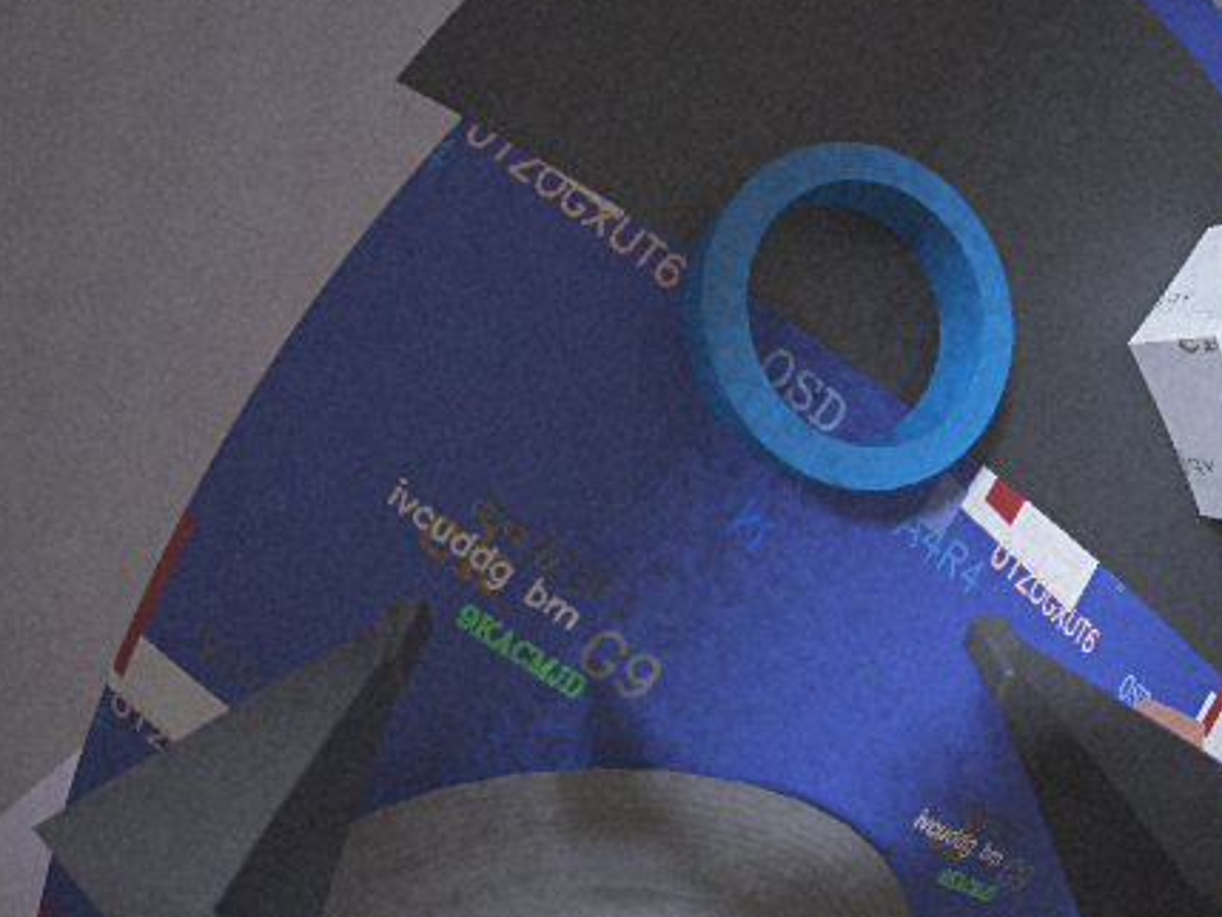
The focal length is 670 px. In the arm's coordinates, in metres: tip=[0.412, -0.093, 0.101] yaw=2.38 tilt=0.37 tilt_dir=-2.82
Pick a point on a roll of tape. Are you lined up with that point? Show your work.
Roll of tape: at (952, 283)
Spot straight below the gripper: (646, 556)
Gap right in the picture ≈ 0.092 m
Gap up in the picture ≈ 0.088 m
Picture right, in the arm's axes = (cos(yaw), sin(yaw)) = (cos(2.38), sin(2.38)) = (-0.724, 0.690)
Picture up, in the arm's axes = (-sin(yaw), cos(yaw)) = (-0.690, -0.724)
Move = gap right · picture right + gap up · picture up = 0.092 · (-0.724, 0.690) + 0.088 · (-0.690, -0.724) = (-0.127, 0.000) m
Target = tip + move = (0.412, -0.093) + (-0.127, 0.000) = (0.285, -0.093) m
Distance to move = √((-0.127)² + 0.000²) = 0.127 m
Lined up (within 0.02 m)? 0.127 ≥ 0.02, so no
